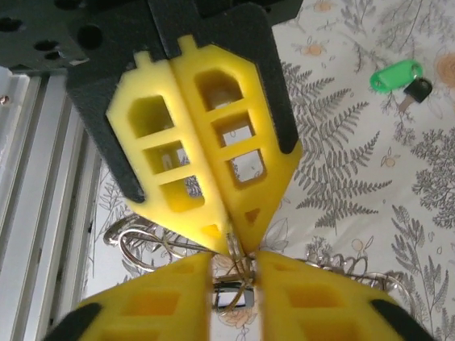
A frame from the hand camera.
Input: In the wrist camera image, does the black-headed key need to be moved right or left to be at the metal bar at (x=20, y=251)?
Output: left
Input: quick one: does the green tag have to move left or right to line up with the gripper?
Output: left
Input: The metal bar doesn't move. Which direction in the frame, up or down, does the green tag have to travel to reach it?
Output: down
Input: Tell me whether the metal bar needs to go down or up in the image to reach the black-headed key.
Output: up
